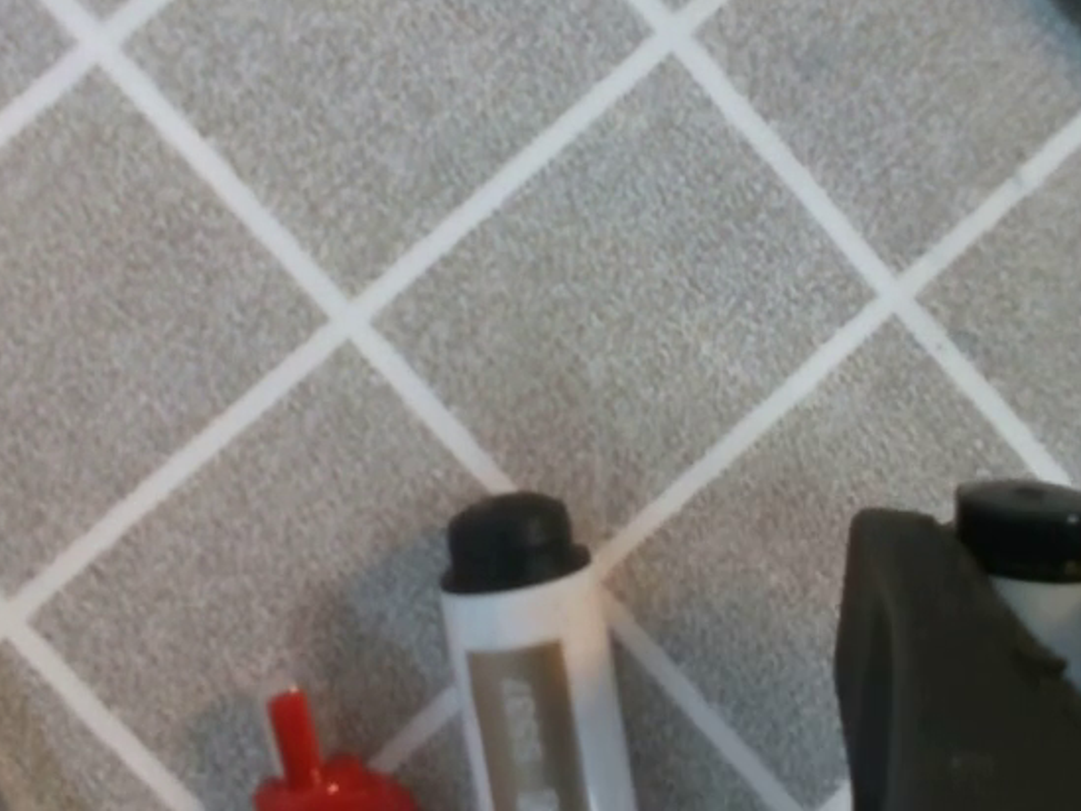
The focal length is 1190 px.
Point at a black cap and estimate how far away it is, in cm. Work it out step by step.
Pixel: (512, 544)
Endpoints: (450, 552), (572, 531)
Size in the image = √((572 − 450)² + (552 − 531)²) = 124 px
Real size ≈ 1.3 cm
Depth = focal length × real size ÷ size in the image = 1190 × 1.3 ÷ 124 = 12.5 cm
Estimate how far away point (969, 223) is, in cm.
13.6
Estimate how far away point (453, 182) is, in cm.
13.1
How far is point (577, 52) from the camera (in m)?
0.132
